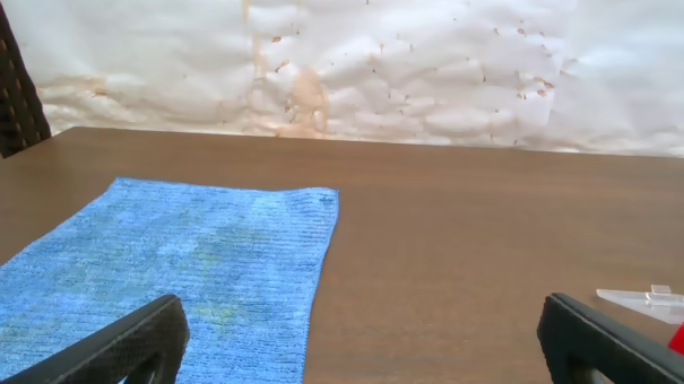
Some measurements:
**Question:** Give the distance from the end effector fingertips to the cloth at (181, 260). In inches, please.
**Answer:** 12.0 in

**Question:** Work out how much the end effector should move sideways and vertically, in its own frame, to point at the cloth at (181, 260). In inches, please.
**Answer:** left 7.0 in, down 5.8 in

